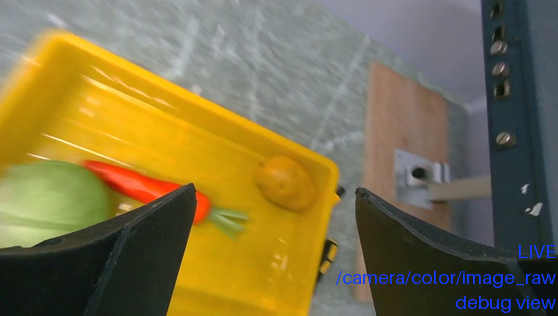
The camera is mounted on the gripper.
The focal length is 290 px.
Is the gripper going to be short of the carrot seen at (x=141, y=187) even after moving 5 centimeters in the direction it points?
Yes.
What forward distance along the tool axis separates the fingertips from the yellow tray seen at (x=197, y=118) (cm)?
Around 19.1 centimeters.
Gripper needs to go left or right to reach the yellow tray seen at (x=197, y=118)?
Left.
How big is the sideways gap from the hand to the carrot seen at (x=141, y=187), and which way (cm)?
Left by 15.2 centimeters.
